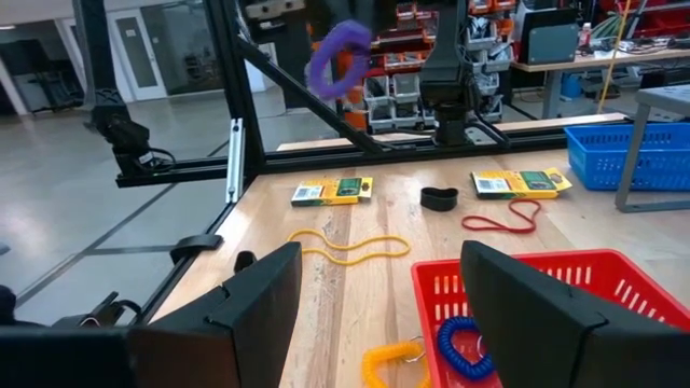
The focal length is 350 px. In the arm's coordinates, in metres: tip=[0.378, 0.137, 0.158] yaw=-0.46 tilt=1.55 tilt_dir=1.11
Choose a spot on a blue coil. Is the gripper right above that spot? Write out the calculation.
Blue coil: at (464, 340)
Going straight down, the gripper lands: below the image
Gap right in the image ≈ 0.057 m
Gap up in the image ≈ 0.108 m
Image right, in the arm's axes = (cos(yaw), sin(yaw)) = (cos(-0.46), sin(-0.46)) = (0.896, -0.444)
Image up, in the arm's axes = (-sin(yaw), cos(yaw)) = (0.444, 0.896)
Move = gap right × image right + gap up × image up = 0.057 × (0.896, -0.444) + 0.108 × (0.444, 0.896) = (0.099, 0.071) m
New position = tip + move = (0.378, 0.137) + (0.099, 0.071) = (0.477, 0.208) m
Length of the move = √(0.099² + 0.071²) = 0.122 m
Lined up (within 0.02 m)? 0.122 ≥ 0.02, so no
